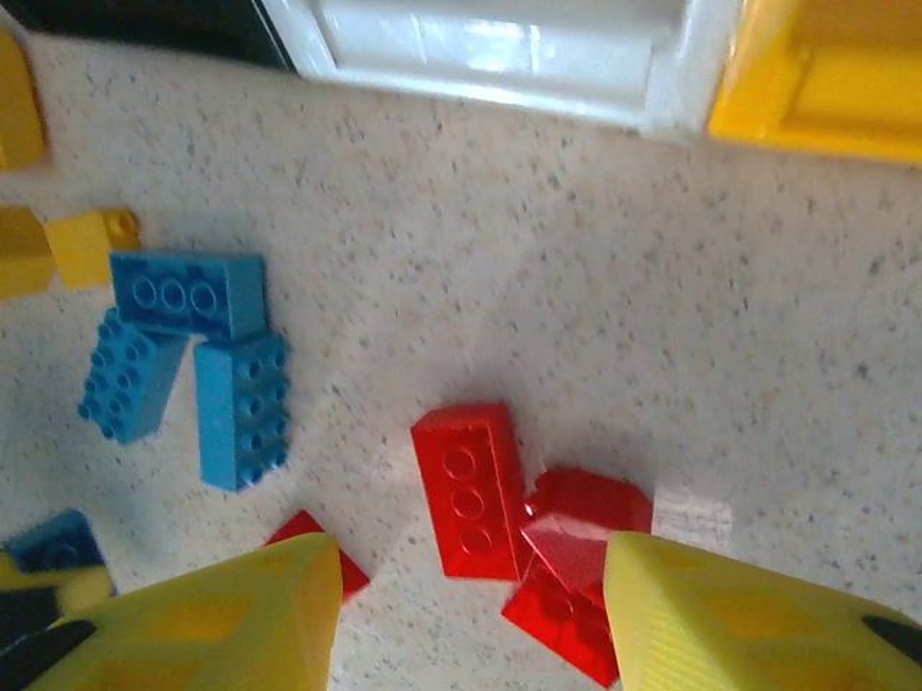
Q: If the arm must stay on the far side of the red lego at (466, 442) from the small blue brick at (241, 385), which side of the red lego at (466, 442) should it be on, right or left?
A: Right
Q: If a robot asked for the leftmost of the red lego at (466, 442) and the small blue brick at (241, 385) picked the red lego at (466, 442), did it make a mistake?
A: Yes
